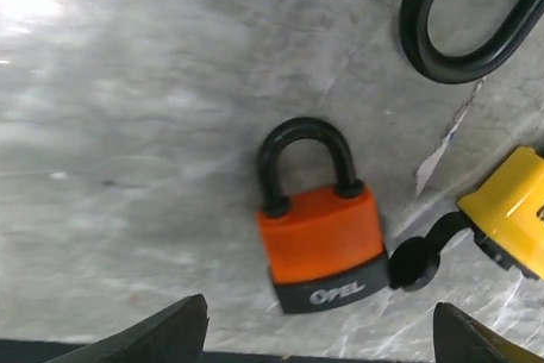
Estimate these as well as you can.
If the left side of the image is trimmed away right up to the gripper, is the yellow padlock @ (x=527, y=217) removed?
No

Turning the image 90 degrees counterclockwise, in which half would the yellow padlock @ (x=527, y=217) land, bottom or top?
Top

